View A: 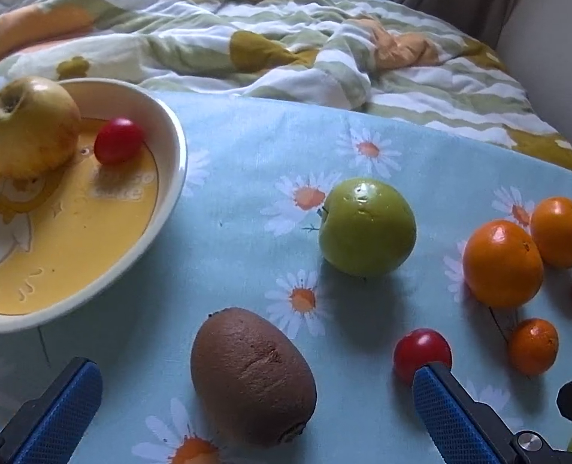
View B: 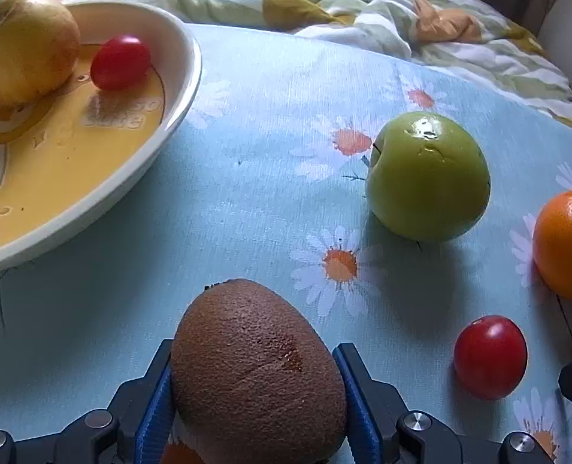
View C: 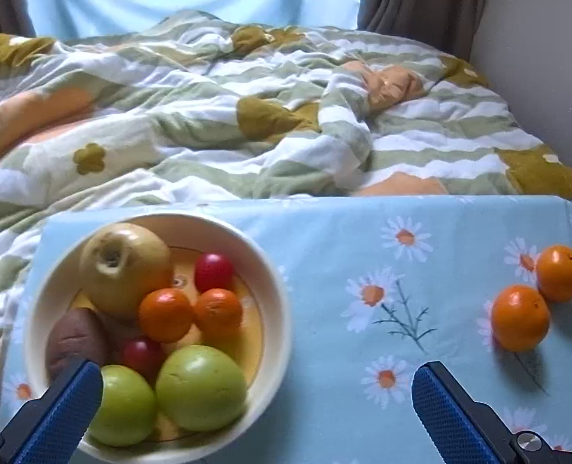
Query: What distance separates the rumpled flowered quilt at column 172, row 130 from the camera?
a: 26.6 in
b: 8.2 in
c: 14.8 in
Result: a
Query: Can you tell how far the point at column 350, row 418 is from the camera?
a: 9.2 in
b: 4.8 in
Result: a
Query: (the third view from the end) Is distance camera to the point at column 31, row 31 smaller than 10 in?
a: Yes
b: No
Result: b
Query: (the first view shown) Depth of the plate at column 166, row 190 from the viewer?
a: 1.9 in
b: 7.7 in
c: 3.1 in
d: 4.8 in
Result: b
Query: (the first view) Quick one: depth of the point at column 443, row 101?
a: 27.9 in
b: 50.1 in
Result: a
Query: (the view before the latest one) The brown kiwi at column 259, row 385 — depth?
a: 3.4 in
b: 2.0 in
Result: a
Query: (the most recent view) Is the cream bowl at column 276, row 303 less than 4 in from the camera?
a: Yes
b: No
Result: b
